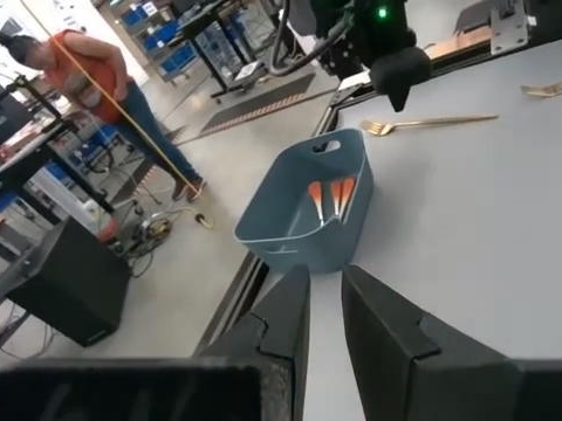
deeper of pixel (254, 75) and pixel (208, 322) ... pixel (254, 75)
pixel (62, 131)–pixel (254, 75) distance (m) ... 2.19
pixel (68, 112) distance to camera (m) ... 2.92
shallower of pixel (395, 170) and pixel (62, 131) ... pixel (395, 170)
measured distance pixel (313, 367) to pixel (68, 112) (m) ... 3.18
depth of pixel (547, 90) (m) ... 0.47
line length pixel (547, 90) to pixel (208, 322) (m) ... 1.69
